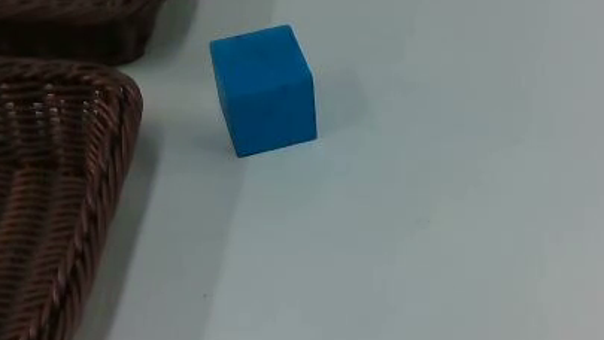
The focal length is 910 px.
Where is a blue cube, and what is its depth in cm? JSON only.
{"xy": [263, 75], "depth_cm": 49.6}
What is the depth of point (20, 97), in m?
0.488
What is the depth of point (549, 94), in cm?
54.9
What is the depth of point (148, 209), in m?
0.502
